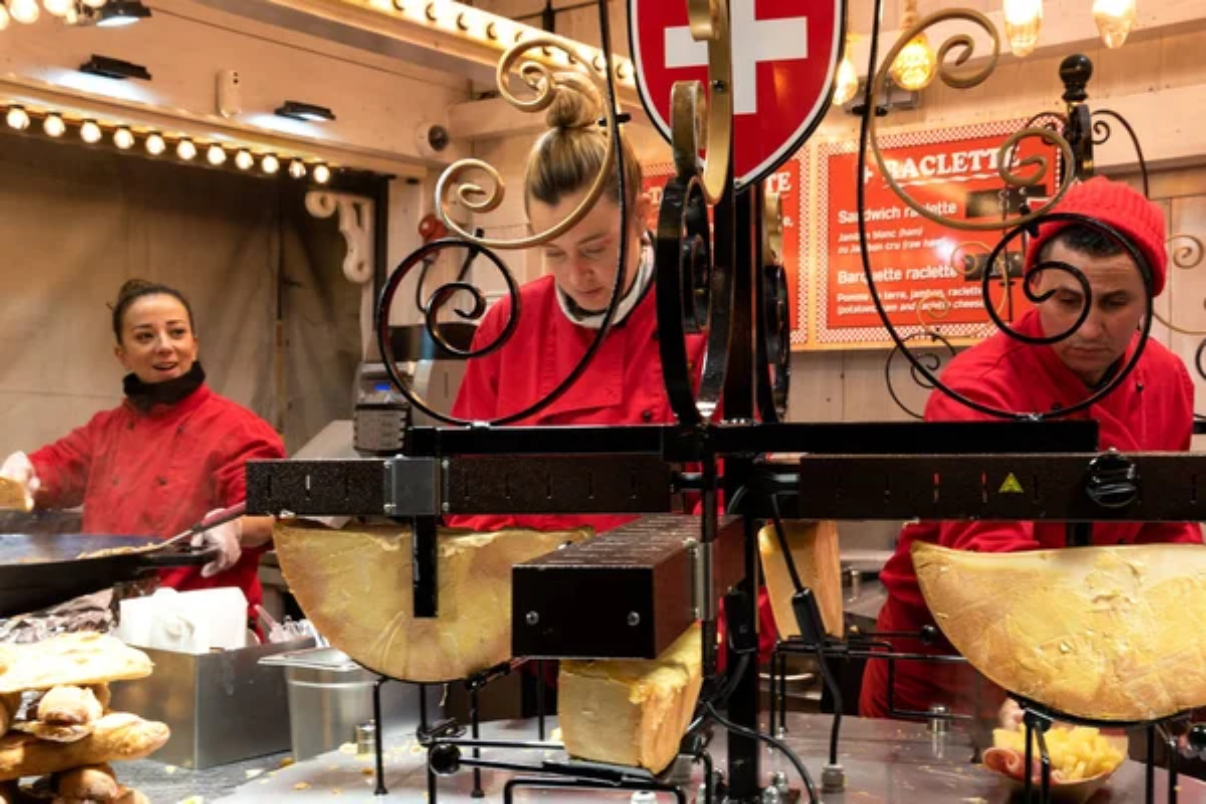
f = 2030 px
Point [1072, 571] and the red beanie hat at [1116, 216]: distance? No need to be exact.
3 ft
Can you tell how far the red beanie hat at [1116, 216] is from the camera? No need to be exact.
11 ft
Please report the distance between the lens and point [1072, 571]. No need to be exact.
9 ft
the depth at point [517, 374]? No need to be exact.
15 ft
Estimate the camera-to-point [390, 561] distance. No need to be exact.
9 ft
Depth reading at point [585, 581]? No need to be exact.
7 ft
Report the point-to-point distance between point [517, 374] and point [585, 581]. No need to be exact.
8 ft
